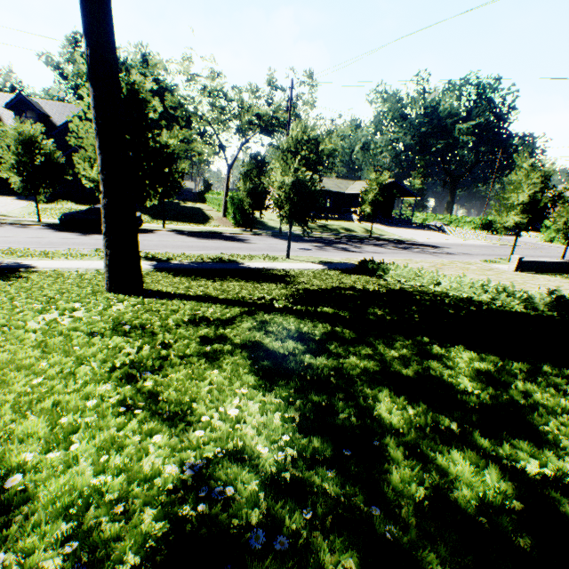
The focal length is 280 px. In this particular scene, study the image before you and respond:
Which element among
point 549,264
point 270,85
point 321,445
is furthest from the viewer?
point 270,85

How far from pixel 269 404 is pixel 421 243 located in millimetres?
30299

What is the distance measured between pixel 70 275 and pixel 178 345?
743 centimetres

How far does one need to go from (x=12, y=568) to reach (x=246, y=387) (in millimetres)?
1810

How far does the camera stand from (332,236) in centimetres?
2673

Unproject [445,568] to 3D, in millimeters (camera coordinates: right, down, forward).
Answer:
(783, 1378, 1380)

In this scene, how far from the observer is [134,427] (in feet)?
7.20

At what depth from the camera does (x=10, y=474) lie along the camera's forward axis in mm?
1766

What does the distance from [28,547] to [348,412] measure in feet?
6.99

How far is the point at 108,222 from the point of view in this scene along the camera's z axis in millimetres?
6500

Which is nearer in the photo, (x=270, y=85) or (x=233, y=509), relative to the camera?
(x=233, y=509)

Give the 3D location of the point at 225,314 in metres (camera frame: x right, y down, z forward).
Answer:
(-1.07, 0.54, 5.17)

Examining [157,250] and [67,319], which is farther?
[157,250]

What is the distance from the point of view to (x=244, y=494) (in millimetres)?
1733

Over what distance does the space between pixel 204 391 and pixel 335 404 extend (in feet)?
4.05

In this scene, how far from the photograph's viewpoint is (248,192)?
23.2 meters

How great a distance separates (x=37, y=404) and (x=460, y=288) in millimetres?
9485

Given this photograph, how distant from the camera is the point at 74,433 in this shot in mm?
2182

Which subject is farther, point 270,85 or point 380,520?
point 270,85

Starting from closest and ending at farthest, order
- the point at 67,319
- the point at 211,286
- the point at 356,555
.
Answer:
1. the point at 356,555
2. the point at 67,319
3. the point at 211,286

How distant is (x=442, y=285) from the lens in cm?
905

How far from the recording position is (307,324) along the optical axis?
15.7 feet

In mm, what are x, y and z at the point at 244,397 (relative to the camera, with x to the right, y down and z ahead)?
(-382, 1070, 2686)
